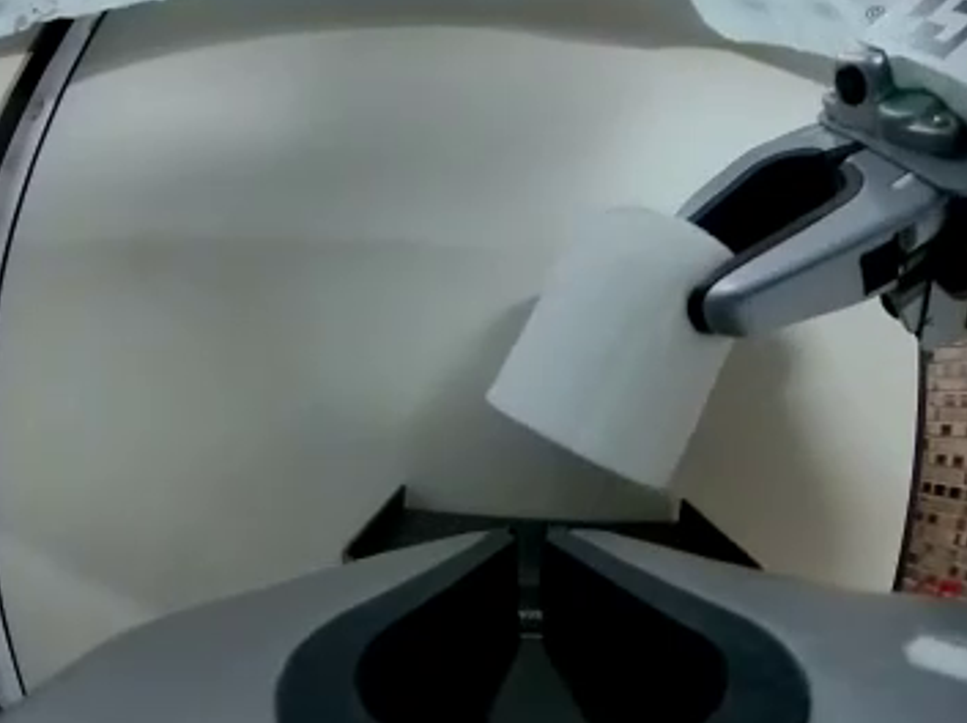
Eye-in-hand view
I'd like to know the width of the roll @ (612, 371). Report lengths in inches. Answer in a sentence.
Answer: The roll @ (612, 371) has a width of 3.1 in.
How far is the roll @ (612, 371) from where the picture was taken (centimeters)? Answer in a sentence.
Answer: Along the camera's viewing axis, the roll @ (612, 371) is 15.1 cm out.
